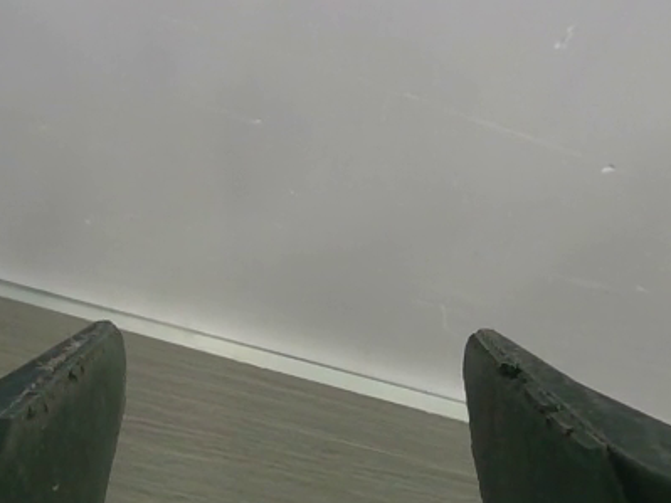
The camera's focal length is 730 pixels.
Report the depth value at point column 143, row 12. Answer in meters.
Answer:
0.348 m.
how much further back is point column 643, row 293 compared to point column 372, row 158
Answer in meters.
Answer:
0.071 m.
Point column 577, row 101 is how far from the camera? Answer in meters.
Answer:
0.375 m.
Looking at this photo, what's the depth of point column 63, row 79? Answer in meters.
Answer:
0.377 m.
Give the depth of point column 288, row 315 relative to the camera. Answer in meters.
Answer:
0.512 m.
